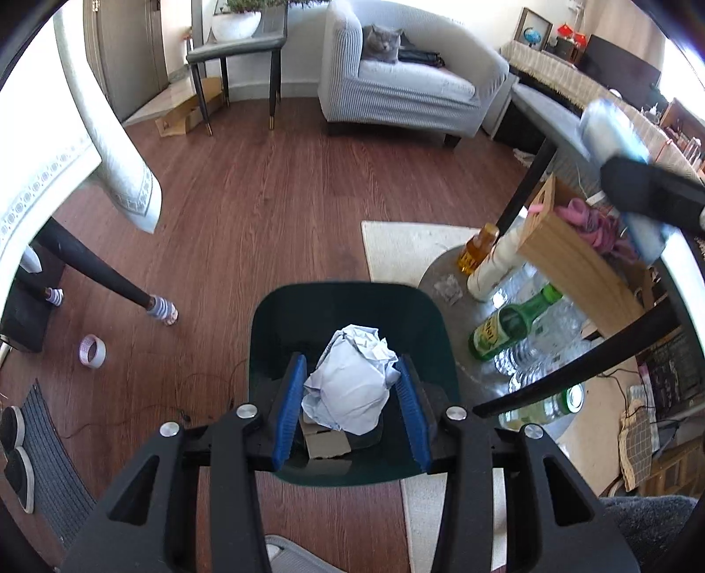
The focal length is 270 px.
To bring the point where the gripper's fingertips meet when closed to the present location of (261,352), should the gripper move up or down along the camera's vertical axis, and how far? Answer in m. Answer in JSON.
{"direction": "down", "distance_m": 0.038}

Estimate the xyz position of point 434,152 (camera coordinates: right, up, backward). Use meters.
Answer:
(0.381, 0.628, -1.061)

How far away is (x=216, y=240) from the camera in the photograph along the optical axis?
678 mm

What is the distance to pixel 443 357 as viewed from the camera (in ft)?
1.01

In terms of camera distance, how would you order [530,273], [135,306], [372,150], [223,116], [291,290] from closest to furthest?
[291,290] < [530,273] < [135,306] < [372,150] < [223,116]

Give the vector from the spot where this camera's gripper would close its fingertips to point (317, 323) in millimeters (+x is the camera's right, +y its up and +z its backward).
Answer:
(-49, -12, -271)

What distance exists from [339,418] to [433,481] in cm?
50.1

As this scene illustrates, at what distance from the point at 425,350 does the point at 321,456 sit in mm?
250

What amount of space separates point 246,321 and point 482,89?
1.18 meters

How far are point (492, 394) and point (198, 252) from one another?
77.0 centimetres

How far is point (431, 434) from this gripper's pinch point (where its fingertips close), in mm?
64

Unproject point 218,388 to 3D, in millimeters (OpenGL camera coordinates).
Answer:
(-274, -202, -490)

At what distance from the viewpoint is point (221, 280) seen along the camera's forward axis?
0.62 meters

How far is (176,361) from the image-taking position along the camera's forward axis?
50.2 cm

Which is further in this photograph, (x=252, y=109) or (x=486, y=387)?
(x=252, y=109)

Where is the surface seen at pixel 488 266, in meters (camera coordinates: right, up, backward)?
(0.253, 0.046, -0.447)

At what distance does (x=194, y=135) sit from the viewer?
0.97 meters

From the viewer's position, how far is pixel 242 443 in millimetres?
63

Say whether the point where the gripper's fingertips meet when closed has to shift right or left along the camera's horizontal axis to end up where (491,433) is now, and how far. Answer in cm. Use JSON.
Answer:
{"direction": "right", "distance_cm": 4.6}

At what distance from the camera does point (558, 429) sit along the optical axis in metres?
0.38

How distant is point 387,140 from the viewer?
1051 millimetres

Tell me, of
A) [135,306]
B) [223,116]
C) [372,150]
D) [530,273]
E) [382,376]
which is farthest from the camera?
[223,116]

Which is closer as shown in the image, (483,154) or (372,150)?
(372,150)

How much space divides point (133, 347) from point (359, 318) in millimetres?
559

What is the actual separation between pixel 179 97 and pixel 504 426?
242.7 centimetres

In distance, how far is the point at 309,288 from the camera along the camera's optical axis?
319mm

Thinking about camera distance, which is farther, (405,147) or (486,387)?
(405,147)
